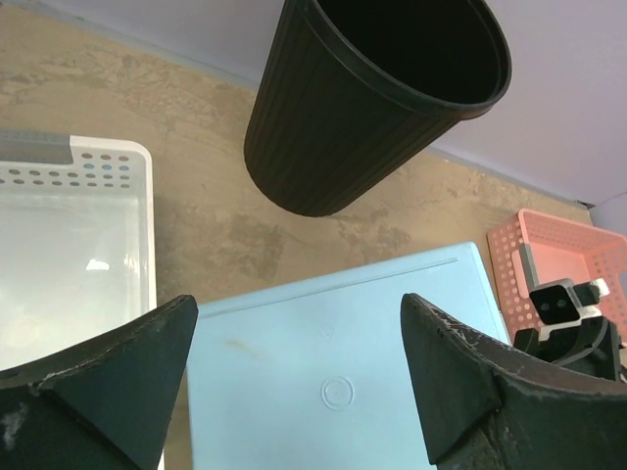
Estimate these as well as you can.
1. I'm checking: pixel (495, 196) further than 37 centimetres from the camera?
Yes
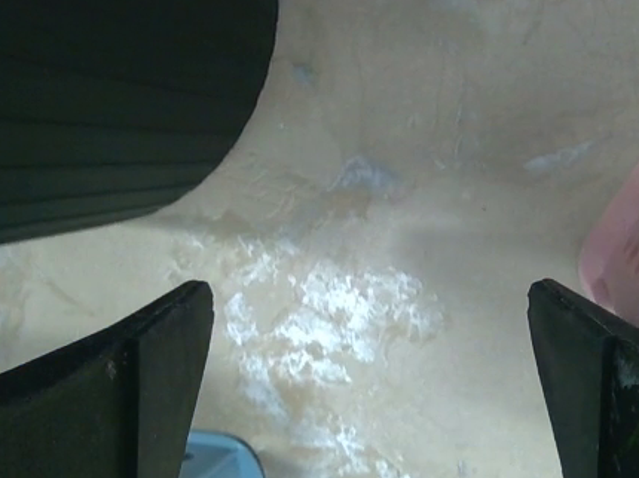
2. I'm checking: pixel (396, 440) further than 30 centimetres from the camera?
No
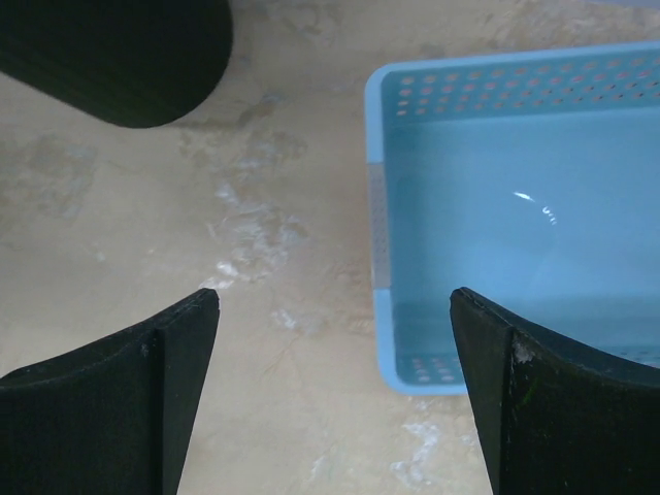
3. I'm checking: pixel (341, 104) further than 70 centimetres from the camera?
No
